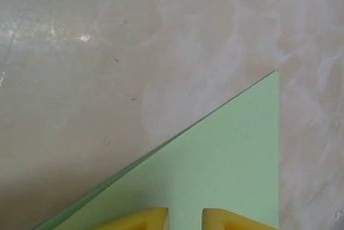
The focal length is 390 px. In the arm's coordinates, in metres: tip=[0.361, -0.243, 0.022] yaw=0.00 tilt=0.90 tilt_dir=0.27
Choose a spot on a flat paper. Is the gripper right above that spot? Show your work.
Flat paper: at (228, 160)
Where the gripper would land: (159, 214)
Offset right in the picture ≈ 0.029 m
Offset up in the picture ≈ 0.005 m
Picture right, in the arm's axes = (cos(yaw), sin(yaw)) = (cos(0.00), sin(0.00)) = (1.000, 0.000)
Picture up, in the arm's axes = (-sin(yaw), cos(yaw)) = (0.000, 1.000)
Move = offset right · picture right + offset up · picture up = 0.029 · (1.000, 0.000) + 0.005 · (0.000, 1.000) = (0.029, 0.005) m
Target = tip + move = (0.361, -0.243) + (0.029, 0.005) = (0.390, -0.238) m
Length of the move = √(0.029² + 0.005²) = 0.029 m
Lined up (within 0.02 m)? 0.029 ≥ 0.02, so no
